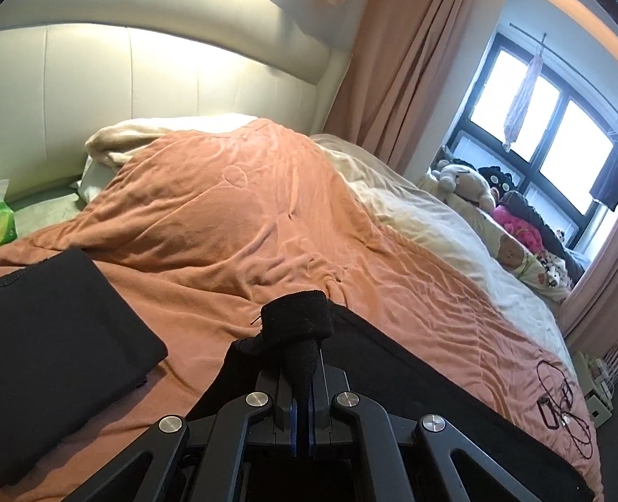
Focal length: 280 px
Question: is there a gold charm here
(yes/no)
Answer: no

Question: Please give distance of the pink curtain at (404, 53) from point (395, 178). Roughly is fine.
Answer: approximately 28 inches

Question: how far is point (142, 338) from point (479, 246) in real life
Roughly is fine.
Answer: approximately 48 inches

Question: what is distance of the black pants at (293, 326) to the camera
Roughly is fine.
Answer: approximately 4 inches

